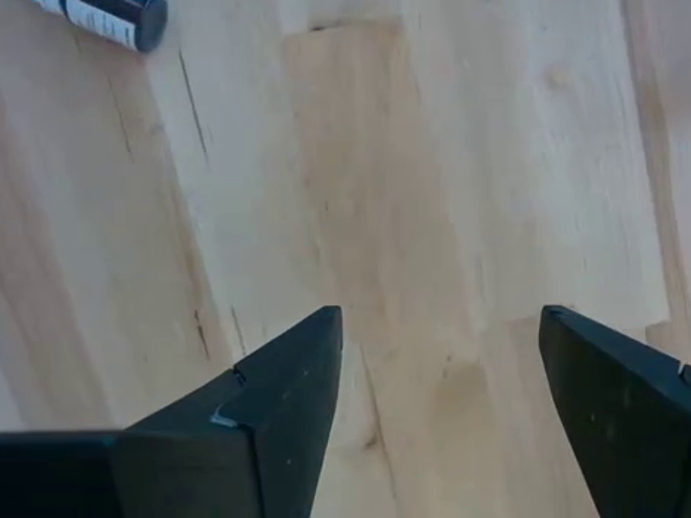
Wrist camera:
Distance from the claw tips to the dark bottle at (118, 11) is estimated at five inches.
